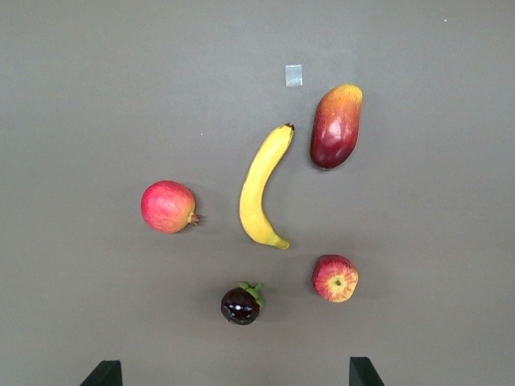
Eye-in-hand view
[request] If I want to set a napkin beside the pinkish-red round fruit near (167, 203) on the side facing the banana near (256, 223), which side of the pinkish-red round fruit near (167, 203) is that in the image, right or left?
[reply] right
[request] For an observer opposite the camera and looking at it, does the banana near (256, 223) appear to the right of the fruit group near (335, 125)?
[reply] yes
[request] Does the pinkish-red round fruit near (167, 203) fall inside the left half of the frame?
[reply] yes
